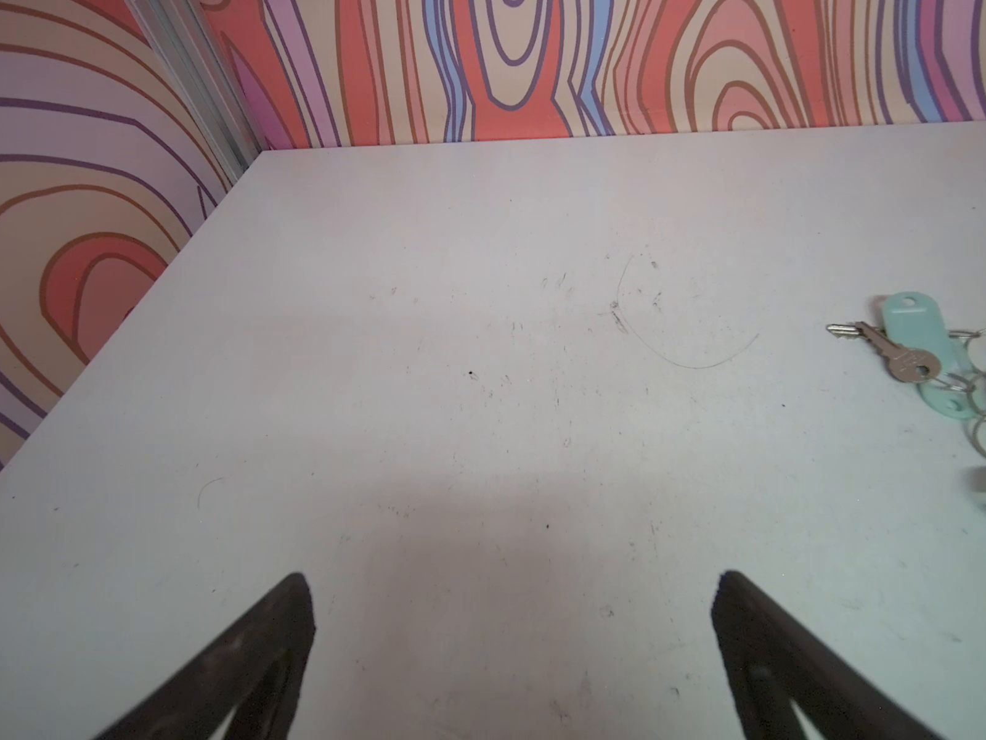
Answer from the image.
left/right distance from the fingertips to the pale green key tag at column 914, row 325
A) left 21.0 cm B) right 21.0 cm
B) right 21.0 cm
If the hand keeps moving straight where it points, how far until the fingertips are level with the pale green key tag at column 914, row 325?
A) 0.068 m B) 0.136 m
B) 0.136 m
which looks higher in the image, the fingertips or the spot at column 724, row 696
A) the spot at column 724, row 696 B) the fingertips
B) the fingertips
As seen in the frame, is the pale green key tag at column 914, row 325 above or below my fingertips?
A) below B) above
B) above
